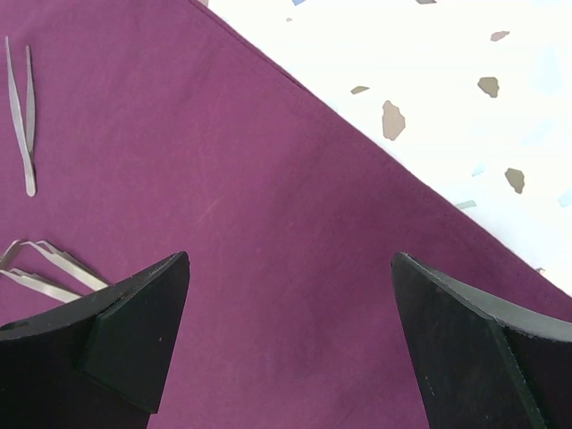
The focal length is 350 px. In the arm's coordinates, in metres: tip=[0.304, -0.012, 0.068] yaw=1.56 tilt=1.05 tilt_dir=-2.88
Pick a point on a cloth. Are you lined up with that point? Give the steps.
Cloth: pixel (180, 143)
Where the gripper would land if it went straight down: (328, 261)
Error right in the image ≈ -0.103 m
Error up in the image ≈ 0.080 m
Image right, in the arm's axes = (cos(yaw), sin(yaw)) = (cos(1.56), sin(1.56)) = (0.011, 1.000)
Image up, in the arm's axes = (-sin(yaw), cos(yaw)) = (-1.000, 0.011)
Move = error right · image right + error up · image up = -0.103 · (0.011, 1.000) + 0.080 · (-1.000, 0.011) = (-0.081, -0.102) m
New position = tip + move = (0.304, -0.012) + (-0.081, -0.102) = (0.223, -0.114) m
Distance to move = √((-0.081)² + (-0.102)²) = 0.130 m
Lined up (within 0.02 m)? 0.130 ≥ 0.02, so no
